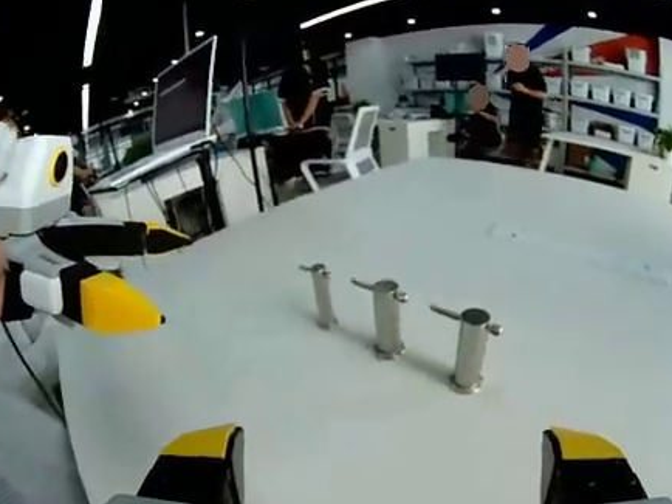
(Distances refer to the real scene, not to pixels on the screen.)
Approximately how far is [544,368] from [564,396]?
33 mm

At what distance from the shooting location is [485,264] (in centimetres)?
37.8

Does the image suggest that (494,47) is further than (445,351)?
Yes

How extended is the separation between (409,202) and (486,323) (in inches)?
18.67

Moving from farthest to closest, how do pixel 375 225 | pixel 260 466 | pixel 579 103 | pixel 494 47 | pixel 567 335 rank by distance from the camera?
1. pixel 494 47
2. pixel 579 103
3. pixel 375 225
4. pixel 567 335
5. pixel 260 466

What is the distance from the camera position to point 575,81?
3314mm

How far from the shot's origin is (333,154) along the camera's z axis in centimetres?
252.6

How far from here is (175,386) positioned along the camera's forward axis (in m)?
0.250

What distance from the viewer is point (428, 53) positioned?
195.10 inches

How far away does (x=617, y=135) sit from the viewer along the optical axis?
3129mm

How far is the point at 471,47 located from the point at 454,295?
5.797 meters

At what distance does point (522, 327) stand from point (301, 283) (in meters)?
0.251

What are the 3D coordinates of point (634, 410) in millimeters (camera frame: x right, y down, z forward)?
(221, 113, 148)

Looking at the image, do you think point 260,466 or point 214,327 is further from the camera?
point 214,327

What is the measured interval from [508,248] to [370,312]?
0.760 ft

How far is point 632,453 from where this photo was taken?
0.119 metres

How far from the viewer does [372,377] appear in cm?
24.0

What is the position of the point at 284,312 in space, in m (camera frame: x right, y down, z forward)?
(-0.055, 0.062, 0.338)

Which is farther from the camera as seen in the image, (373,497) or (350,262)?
(350,262)

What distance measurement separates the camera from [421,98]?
17.463 ft

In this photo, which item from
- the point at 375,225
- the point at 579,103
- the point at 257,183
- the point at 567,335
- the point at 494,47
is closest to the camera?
the point at 567,335

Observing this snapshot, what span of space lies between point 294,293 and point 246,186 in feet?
6.500

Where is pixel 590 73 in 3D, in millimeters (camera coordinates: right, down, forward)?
(3500, -2752, 3156)
